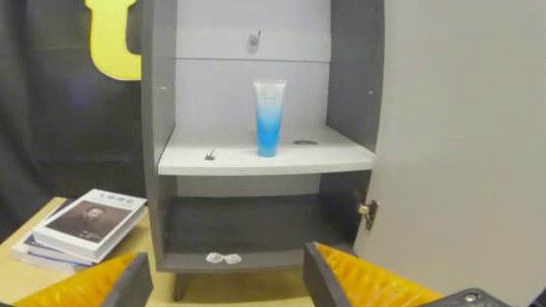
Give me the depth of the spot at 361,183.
around 24.9 inches
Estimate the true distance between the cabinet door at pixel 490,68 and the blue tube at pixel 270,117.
around 14.9 inches
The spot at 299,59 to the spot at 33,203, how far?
around 44.6 inches
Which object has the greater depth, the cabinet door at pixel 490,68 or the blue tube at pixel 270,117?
the blue tube
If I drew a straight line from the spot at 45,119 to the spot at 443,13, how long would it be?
around 45.7 inches
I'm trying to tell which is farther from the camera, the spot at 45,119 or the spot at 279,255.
the spot at 45,119
